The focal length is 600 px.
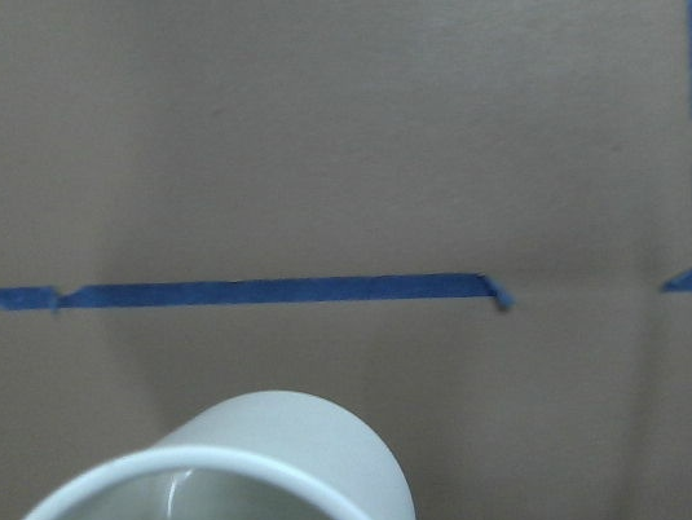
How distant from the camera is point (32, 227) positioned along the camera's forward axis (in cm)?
25.7

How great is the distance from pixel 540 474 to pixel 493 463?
0.061 ft

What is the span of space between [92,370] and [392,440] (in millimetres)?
129

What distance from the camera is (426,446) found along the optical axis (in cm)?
24.0

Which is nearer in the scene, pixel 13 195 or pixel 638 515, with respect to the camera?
pixel 638 515

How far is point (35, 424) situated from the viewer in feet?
0.848

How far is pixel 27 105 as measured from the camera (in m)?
0.256

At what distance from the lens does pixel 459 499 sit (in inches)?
9.41

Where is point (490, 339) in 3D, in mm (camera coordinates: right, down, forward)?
(58, 32, 237)

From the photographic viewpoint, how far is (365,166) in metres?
0.241

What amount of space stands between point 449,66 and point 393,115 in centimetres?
2.9

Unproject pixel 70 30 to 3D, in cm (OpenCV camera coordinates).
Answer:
(-11.5, -9.6, 25.4)

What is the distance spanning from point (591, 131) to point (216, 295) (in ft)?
0.537

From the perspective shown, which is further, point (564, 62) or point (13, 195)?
point (13, 195)

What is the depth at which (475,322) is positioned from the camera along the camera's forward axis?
0.237 meters

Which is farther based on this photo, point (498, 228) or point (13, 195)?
point (13, 195)

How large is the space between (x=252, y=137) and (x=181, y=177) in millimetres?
34

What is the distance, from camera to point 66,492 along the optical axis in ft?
0.458

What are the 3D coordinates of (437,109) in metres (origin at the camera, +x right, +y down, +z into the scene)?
(0.037, -0.060, 0.237)

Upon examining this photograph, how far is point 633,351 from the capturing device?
0.231 meters

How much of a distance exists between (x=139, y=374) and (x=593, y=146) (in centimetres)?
20.6
